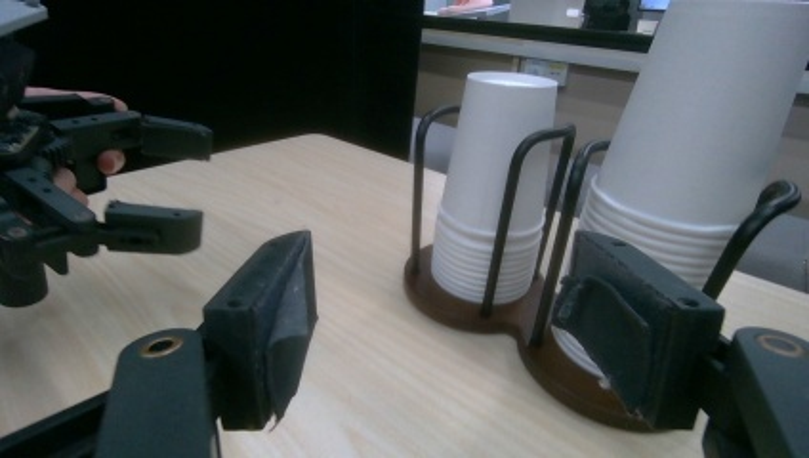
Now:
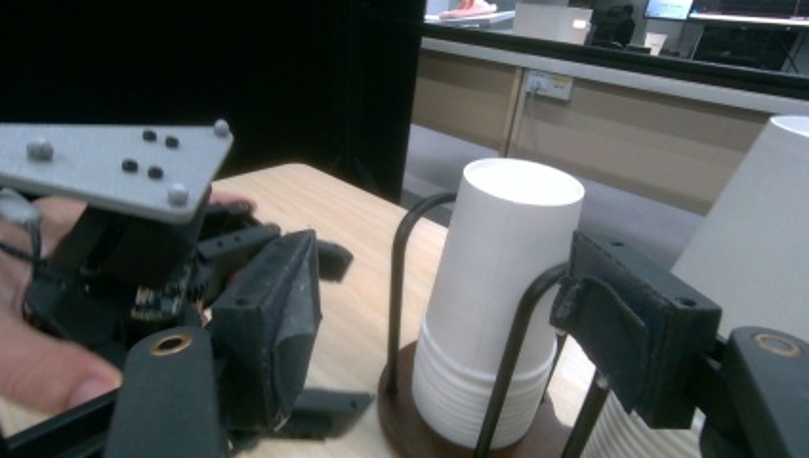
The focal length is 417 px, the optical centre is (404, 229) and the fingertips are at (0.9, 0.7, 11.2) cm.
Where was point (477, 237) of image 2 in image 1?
[479, 118]
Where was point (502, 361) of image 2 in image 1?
[500, 216]
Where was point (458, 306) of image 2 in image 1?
[466, 178]
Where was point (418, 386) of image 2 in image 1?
[436, 259]
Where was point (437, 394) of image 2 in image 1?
[450, 258]
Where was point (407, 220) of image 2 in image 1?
[423, 121]
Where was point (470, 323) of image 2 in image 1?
[476, 186]
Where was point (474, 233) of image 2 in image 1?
[477, 114]
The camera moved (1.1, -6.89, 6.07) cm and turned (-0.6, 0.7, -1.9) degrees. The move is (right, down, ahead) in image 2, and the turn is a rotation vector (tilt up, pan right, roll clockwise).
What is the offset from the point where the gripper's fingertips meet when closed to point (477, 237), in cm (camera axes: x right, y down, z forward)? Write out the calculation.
Same point in image 1: (479, 118)
Lens distortion: small
Corrected for the turn = (479, 118) rotated by (0.6, -0.7, 1.9) degrees = (478, 116)
Disparity in y = 116 − 237 = -121 px
Pixels from centre = 116 − 229 = -113 px
Depth = (focal length × move down − pixels from centre × move ahead) ÷ disparity = (417 × (-6.89) − (-113) × 6.07) ÷ (-121) = (-2873.13 − (-685.91)) ÷ (-121) = -2187.22 ÷ (-121) = 18.1 cm
Right of the camera = (x − centre x) × depth ÷ focal length = (477 − 404) × 18.1 ÷ 417 = 3.2 cm
Down from the camera = (y − centre y) × depth ÷ focal length = (237 − 229) × 18.1 ÷ 417 = 0.3 cm
From the fingertips = (right, down, depth) − fingertips = (3.2, 0.3, 18.1) − (0.9, 0.7, 11.2) = (2.3, -0.4, 6.9) cm
Between the fingers? no
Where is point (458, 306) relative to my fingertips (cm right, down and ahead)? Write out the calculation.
Same point in image 1: (466, 178)
Lens distortion: small
Corrected for the turn = (466, 178) rotated by (0.6, -0.7, 1.9) degrees = (463, 176)
Disparity in y = 176 − 306 = -130 px
Pixels from centre = 176 − 229 = -53 px
Depth = (focal length × move down − pixels from centre × move ahead) ÷ disparity = (417 × (-6.89) − (-53) × 6.07) ÷ (-130) = (-2873.13 − (-321.71)) ÷ (-130) = -2551.42 ÷ (-130) = 19.6 cm
Right of the camera = (x − centre x) × depth ÷ focal length = (458 − 404) × 19.6 ÷ 417 = 2.5 cm
Down from the camera = (y − centre y) × depth ÷ focal length = (306 − 229) × 19.6 ÷ 417 = 3.6 cm
From the fingertips = (right, down, depth) − fingertips = (2.5, 3.6, 19.6) − (0.9, 0.7, 11.2) = (1.6, 2.9, 8.4) cm
Between the fingers? no
